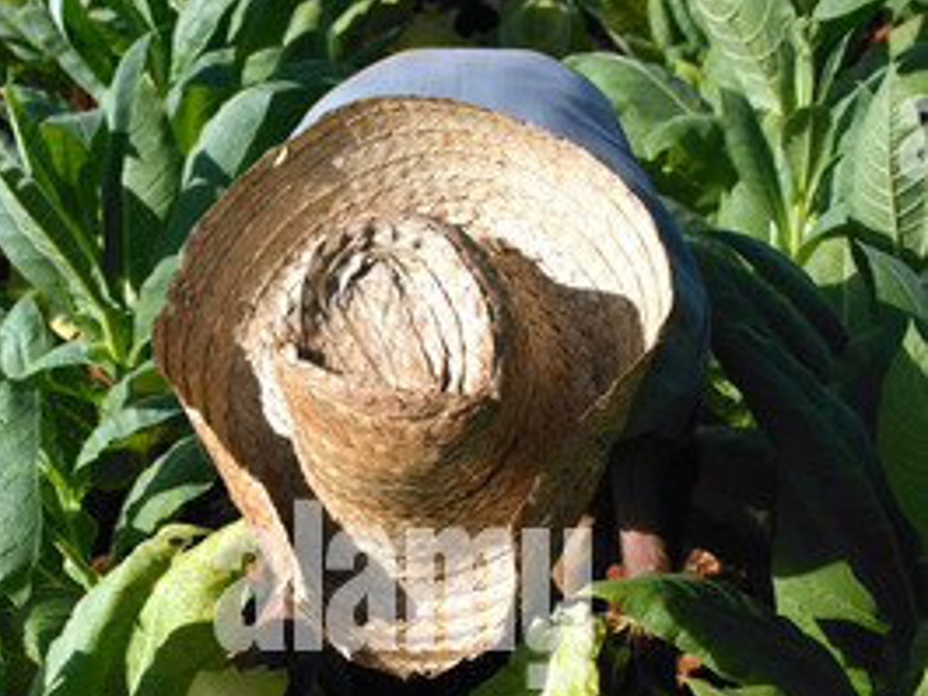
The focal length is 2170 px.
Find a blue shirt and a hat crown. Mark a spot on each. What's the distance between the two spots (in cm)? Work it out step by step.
Blue shirt: at (597, 138), depth ≈ 163.8 cm
Hat crown: at (404, 309), depth ≈ 152.1 cm
Difference across the image ≈ 20.7 cm
Depth difference = 163.8 - 152.1 = 11.7 cm
Distance = √(difference across the image² + depth difference²) = √(20.7² + 11.7²) = 23.8 cm
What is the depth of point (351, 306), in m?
1.52
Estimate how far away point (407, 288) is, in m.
1.52
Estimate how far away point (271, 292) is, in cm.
160.4
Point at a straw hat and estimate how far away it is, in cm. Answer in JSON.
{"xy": [414, 361], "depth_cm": 152.6}
